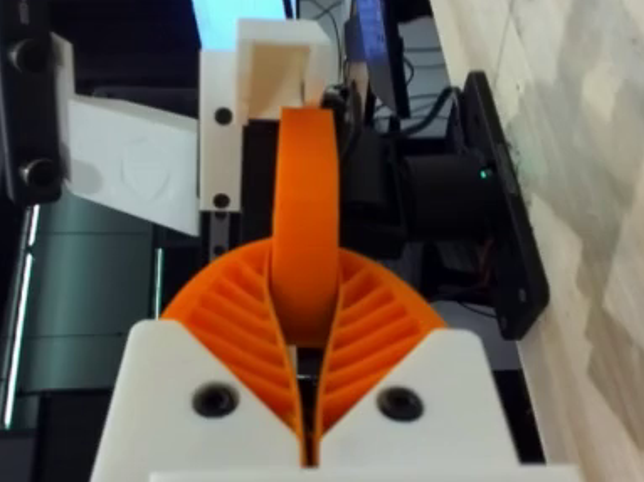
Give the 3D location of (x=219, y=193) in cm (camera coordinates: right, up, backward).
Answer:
(-4.9, 2.2, -28.9)

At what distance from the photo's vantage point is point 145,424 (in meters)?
0.11

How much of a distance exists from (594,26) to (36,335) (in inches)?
137.63

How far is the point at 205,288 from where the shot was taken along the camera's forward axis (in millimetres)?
143

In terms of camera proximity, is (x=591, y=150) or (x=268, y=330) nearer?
(x=268, y=330)

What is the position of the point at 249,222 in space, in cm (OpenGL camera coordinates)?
(-3.4, 0.9, -28.7)

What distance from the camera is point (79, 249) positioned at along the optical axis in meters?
3.52

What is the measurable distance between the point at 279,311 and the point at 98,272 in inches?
140.73

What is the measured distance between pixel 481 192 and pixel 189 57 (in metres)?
3.95

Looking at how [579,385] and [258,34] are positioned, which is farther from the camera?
[579,385]

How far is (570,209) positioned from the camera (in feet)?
1.15

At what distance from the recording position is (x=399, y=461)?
0.10 metres

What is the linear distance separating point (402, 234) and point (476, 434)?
0.32 m

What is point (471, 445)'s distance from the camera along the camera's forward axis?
106 mm

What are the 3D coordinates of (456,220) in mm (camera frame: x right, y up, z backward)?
(93, 14, -434)

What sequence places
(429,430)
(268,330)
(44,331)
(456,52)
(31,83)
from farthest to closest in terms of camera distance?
(44,331), (456,52), (31,83), (268,330), (429,430)

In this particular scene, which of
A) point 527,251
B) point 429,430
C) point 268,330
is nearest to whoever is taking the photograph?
point 429,430

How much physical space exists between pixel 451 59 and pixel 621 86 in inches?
11.86

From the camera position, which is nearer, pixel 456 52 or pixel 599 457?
pixel 599 457

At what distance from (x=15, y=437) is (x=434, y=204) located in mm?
2415

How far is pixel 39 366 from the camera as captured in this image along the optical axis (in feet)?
10.61

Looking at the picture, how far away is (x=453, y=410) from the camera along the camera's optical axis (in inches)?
4.45

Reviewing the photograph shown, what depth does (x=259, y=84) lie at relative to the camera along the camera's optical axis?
0.23 m
